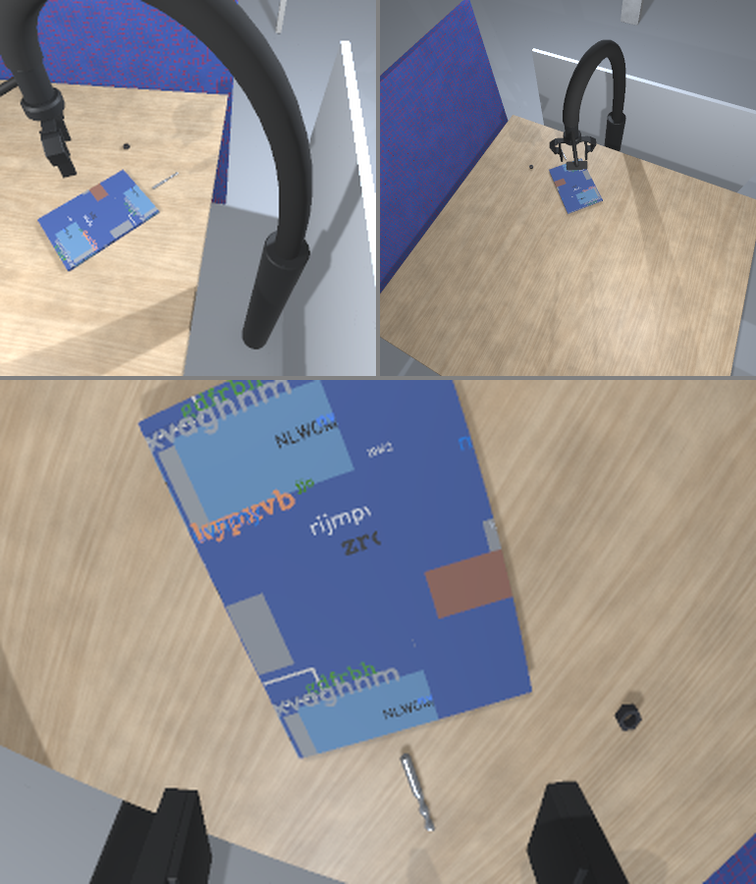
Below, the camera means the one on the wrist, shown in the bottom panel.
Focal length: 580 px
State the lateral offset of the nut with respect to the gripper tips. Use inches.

right by 7.9

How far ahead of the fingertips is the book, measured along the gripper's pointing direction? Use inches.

7.8

